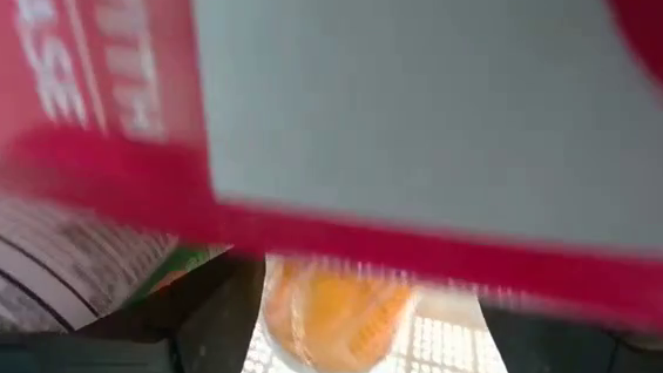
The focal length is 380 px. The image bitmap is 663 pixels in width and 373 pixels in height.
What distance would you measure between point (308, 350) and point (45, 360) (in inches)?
2.81

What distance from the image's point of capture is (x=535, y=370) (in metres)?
0.078

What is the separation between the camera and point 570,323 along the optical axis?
68 mm

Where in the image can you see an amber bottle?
[338,321]

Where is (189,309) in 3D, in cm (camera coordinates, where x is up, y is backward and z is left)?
(-2.1, -6.6, 2.5)

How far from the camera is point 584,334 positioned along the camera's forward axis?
6.4 cm

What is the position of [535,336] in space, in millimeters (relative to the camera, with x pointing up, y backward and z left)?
(-31, -77, -43)

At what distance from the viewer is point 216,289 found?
0.074m

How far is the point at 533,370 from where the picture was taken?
0.078 m

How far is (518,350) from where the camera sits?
0.084 m

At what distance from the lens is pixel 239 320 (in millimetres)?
87

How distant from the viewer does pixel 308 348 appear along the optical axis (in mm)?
100
